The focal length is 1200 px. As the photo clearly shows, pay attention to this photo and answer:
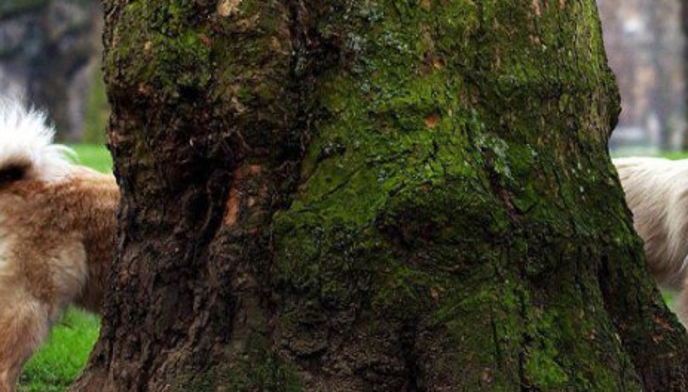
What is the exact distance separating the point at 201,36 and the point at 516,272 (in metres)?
1.49

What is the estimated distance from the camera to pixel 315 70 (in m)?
4.61

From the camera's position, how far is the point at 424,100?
178 inches

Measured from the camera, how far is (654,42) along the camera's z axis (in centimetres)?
6533

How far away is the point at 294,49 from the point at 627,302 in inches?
66.6

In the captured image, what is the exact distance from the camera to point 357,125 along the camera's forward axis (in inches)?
178

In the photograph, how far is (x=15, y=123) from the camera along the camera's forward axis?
632 centimetres

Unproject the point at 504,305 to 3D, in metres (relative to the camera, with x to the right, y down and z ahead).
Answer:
(0.59, 0.40, 4.41)

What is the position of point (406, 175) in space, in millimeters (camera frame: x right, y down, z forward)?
(229, -73, 4409)

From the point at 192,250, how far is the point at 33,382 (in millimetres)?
2743

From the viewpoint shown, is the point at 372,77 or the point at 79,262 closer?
the point at 372,77

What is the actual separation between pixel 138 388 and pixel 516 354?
1515 mm

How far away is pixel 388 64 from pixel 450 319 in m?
0.99

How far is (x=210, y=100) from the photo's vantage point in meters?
4.55

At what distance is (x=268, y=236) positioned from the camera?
179 inches

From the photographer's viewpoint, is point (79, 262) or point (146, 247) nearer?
point (146, 247)

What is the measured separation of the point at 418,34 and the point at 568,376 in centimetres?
140

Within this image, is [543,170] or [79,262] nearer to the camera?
[543,170]

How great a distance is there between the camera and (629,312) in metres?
4.88

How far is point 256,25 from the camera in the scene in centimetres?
454

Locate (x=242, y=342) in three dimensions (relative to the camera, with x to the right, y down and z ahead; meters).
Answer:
(-0.38, 0.55, 4.53)
